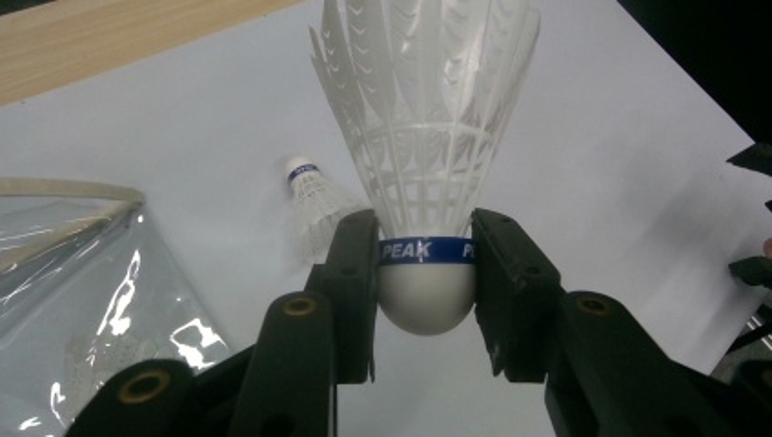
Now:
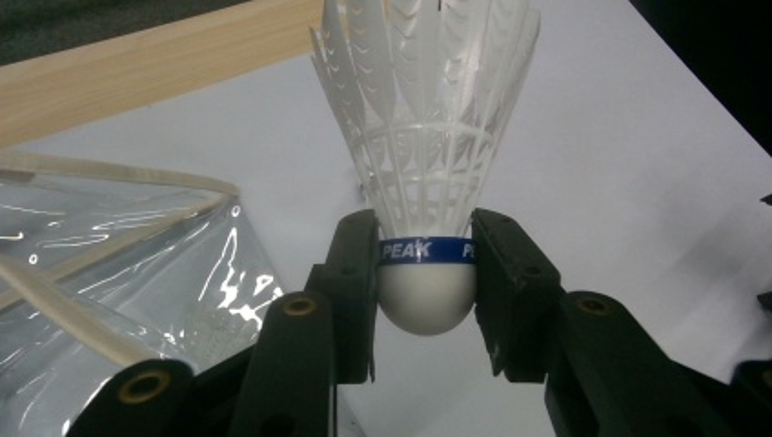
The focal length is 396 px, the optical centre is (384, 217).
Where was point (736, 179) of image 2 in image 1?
[699, 141]
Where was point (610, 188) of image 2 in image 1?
[571, 160]
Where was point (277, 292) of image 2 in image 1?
[197, 311]
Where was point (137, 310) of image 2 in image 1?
[16, 351]
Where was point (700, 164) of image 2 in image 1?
[662, 128]
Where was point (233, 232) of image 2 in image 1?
[138, 244]
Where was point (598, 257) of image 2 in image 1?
[561, 236]
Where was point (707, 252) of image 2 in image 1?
[674, 220]
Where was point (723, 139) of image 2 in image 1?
[684, 100]
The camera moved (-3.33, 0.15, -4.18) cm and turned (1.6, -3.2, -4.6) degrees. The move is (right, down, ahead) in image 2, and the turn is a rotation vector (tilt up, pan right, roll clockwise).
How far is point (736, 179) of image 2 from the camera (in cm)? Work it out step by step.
In image 1: (699, 141)
Lens distortion: small
Without the rotation = (699, 141) rotated by (-1.6, 3.2, 4.6) degrees = (740, 176)
Shift in x = 740 - 736 = 4 px, too small to triangulate
Depth by eye: about 46.2 cm
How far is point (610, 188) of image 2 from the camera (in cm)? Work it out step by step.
In image 1: (571, 160)
Lens distortion: small
Without the rotation = (571, 160) rotated by (-1.6, 3.2, 4.6) degrees = (602, 186)
Shift in x = 602 - 610 = -8 px, too small to triangulate
Depth by eye: about 42.1 cm
